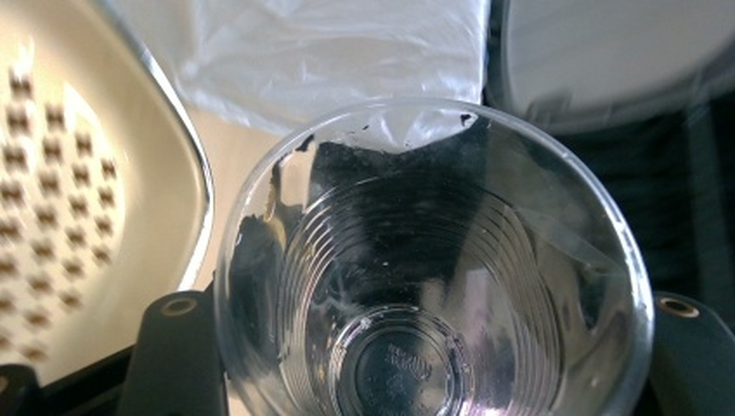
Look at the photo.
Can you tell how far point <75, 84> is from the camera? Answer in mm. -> 126 millimeters
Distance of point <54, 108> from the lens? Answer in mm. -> 122 millimeters
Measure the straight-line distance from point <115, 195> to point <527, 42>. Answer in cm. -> 30.3 centimeters
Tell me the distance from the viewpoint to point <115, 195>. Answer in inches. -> 5.8 inches
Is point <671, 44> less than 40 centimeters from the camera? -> Yes
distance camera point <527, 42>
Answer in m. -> 0.299 meters
